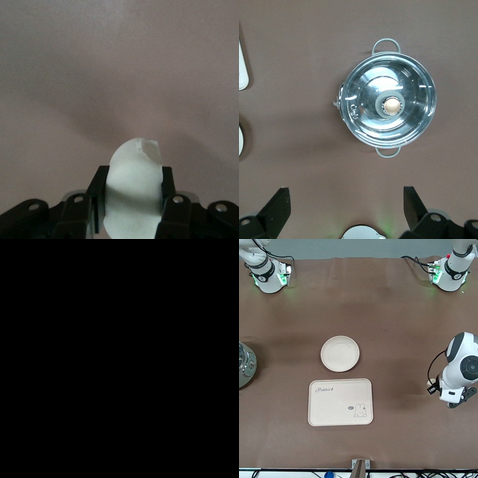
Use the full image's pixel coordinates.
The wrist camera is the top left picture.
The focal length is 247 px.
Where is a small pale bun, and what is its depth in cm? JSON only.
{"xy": [133, 187], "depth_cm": 12.9}
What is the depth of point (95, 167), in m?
0.260
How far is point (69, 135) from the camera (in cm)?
25.5
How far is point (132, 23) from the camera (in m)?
0.229
